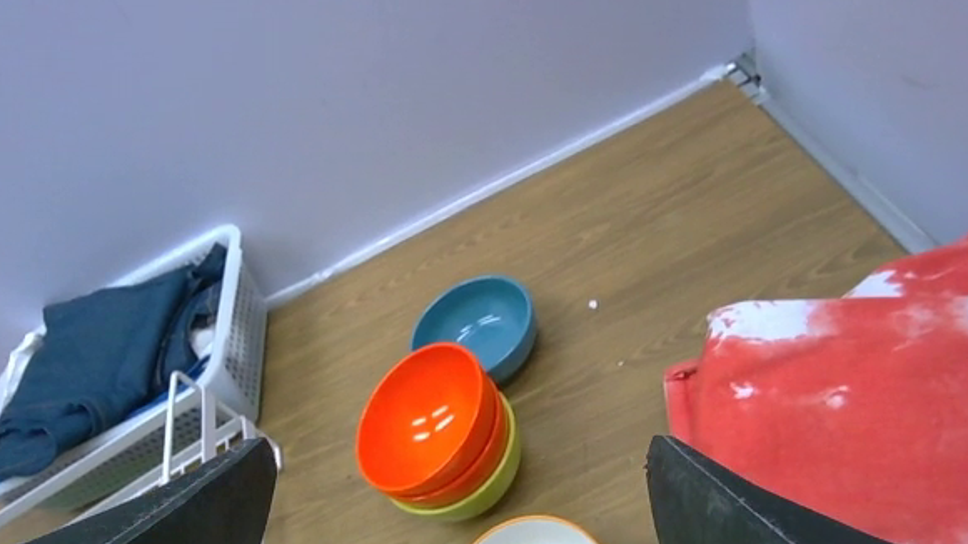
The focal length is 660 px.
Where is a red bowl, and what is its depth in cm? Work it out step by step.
Pixel: (424, 431)
Edges: (367, 481), (482, 366)
Size in pixels = √((482 − 367)² + (481 − 366)²) = 163 px
Physical size ≈ 11.2 cm
Depth = focal length × physical size / size in pixels = 660 × 11.2 / 163 = 45.3 cm
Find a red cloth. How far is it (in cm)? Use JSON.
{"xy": [863, 406], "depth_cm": 37.6}
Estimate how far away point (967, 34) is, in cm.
39.5
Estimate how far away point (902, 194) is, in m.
0.537
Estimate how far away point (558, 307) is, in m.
0.597
